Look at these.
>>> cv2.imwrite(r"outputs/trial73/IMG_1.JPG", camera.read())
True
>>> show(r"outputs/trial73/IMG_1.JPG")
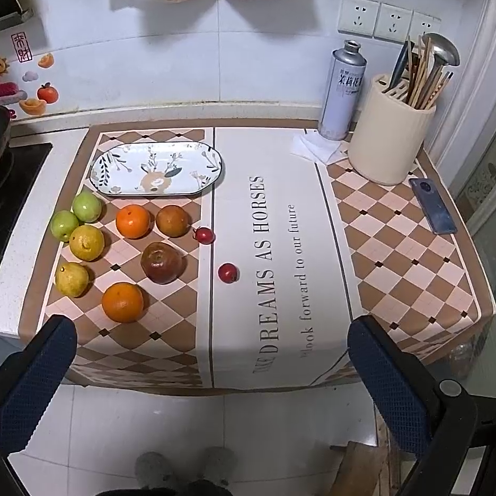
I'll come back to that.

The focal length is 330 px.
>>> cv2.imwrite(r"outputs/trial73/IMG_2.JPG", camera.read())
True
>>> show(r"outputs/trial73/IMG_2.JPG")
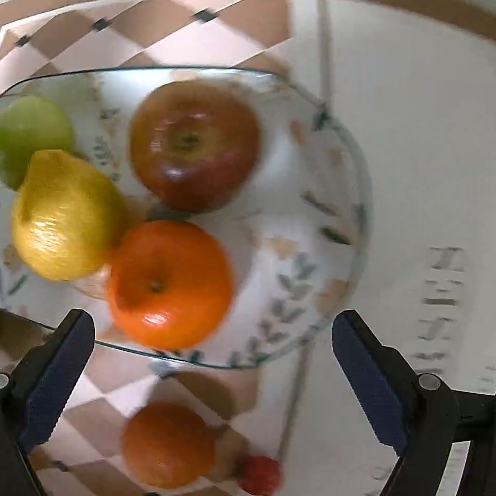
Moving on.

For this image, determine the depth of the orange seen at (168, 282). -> approximately 5.3 inches
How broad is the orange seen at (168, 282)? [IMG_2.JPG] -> approximately 2.3 inches
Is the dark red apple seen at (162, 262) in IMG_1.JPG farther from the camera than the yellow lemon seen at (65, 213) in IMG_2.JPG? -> yep
